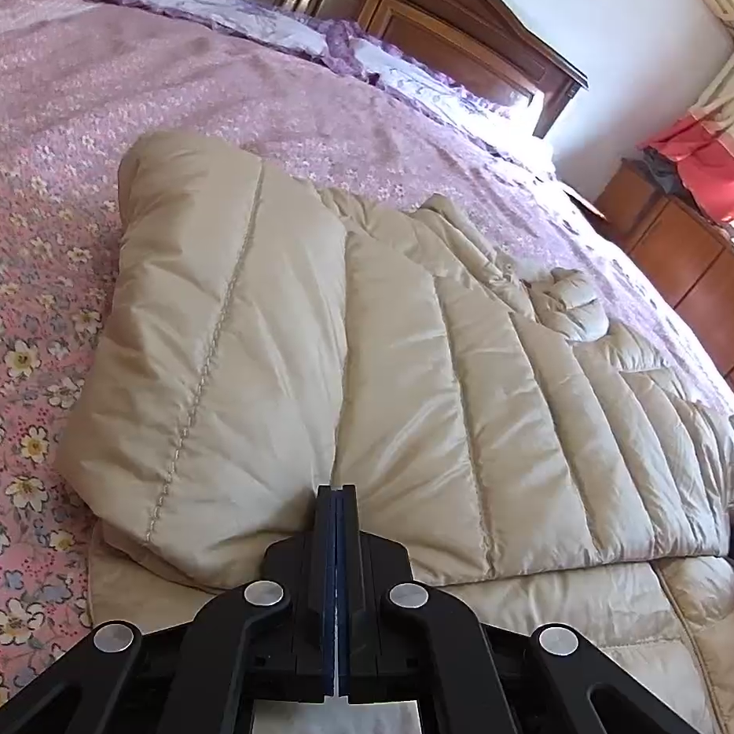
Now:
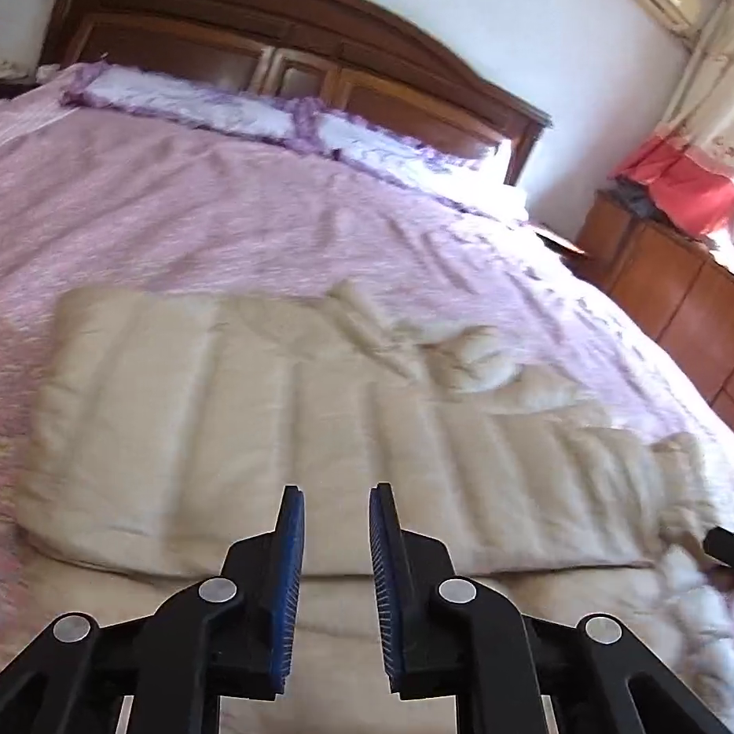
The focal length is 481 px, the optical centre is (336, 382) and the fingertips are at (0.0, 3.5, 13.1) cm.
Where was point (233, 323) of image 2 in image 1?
[347, 218]
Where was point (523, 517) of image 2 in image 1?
[673, 493]
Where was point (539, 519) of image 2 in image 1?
[681, 498]
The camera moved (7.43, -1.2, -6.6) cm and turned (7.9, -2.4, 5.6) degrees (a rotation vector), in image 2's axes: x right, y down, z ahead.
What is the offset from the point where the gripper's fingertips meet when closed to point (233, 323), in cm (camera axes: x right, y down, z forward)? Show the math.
In image 1: (347, 218)
Lens distortion: small
With the camera's turn undone = (347, 218) rotated by (-7.9, 2.4, -5.6) degrees = (354, 288)
Parallax in x = 354 - 233 = 121 px
Pixels from centre = 354 - 336 = 18 px
Depth = (focal length * move right - pixels from centre * move ahead) / parallax = (481 * 7.43 - 18 * (-6.6)) / 121 = (3573.83 - (-118.8)) / 121 = 3692.63 / 121 = 30.5 cm
Right of the camera ≈ -6.6 cm
Down from the camera ≈ -3.9 cm
From the fingertips = (right, down, depth) - fingertips = (-6.6, -3.9, 30.5) - (0.0, 3.5, 13.1) = (-6.6, -7.4, 17.4) cm
Would closing now pinch that exact spot? no
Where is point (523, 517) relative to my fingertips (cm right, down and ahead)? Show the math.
In image 1: (673, 493)
Lens distortion: too large to triangulate
Depth ≈ 24.0 cm
Right of the camera ≈ 10.2 cm
Down from the camera ≈ 7.3 cm
From the fingertips = (right, down, depth) - fingertips = (10.2, 7.3, 24.0) - (0.0, 3.5, 13.1) = (10.2, 3.8, 10.9) cm
Would closing now pinch that exact spot? no
